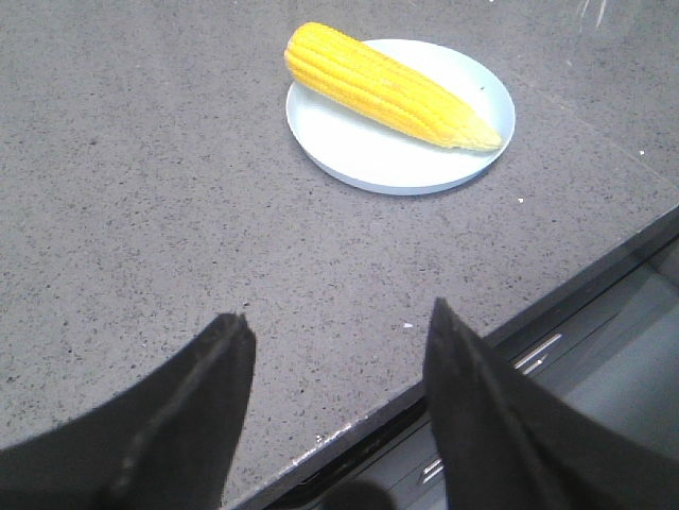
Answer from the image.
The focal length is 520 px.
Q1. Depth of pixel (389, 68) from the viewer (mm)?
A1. 396 millimeters

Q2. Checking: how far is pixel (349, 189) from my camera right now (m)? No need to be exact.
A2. 0.39 meters

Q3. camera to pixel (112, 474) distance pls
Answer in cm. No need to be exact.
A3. 6 centimeters

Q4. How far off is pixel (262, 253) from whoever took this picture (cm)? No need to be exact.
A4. 35 centimeters

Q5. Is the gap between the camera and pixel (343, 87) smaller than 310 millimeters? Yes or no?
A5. No

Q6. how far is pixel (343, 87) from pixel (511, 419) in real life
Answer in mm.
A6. 354 millimeters

